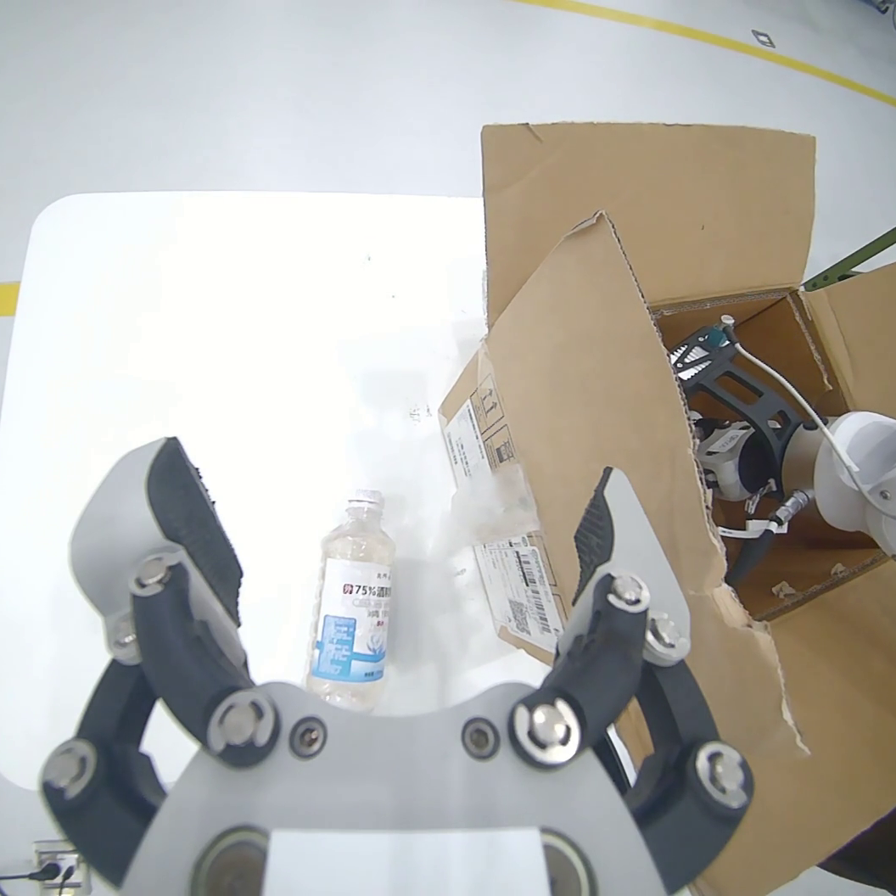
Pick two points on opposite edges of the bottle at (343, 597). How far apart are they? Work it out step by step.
Real size ~ 6.1 cm
Opposite edges: (316, 595), (391, 602)
Size in pixels = sqrt((391 - 316)**2 + (602 - 595)**2) = 75 px
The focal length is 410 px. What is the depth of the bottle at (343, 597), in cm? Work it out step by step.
Distance = focal length * real size / size in pixels = 410 * 6.1 / 75 = 33.3 cm
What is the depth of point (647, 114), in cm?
60.6
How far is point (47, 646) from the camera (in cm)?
33.0
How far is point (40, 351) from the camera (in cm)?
38.7
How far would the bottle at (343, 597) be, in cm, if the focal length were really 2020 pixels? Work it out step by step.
Distance = focal length * real size / size in pixels = 2020 * 6.1 / 75 = 164.3 cm
